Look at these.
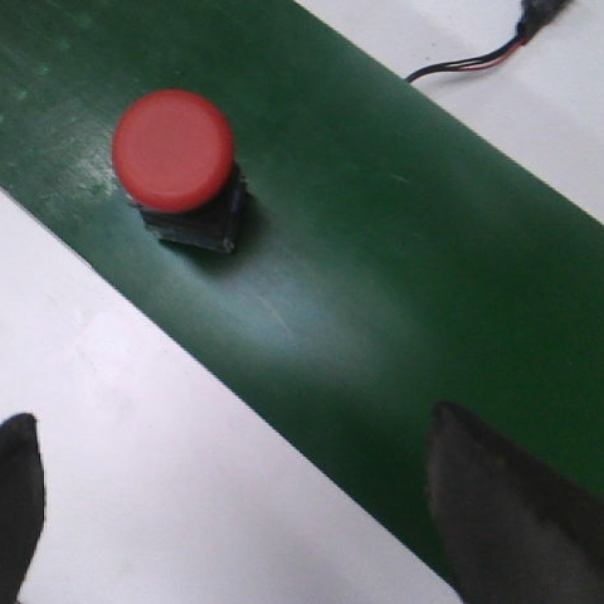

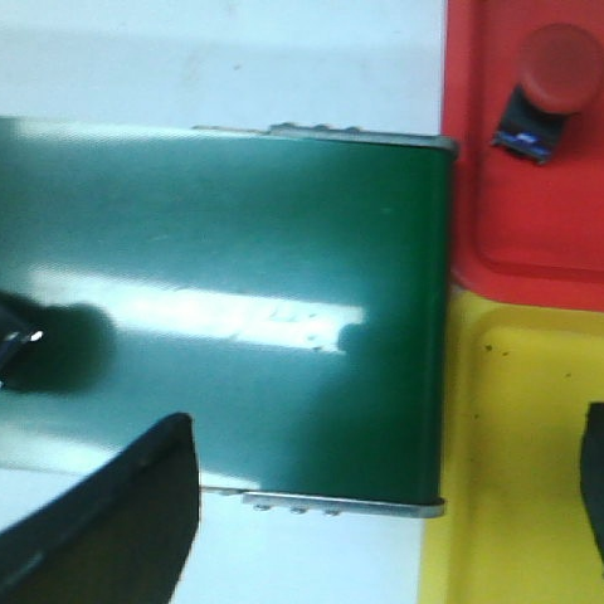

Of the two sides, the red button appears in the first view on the left.
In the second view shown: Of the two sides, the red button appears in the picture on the right.
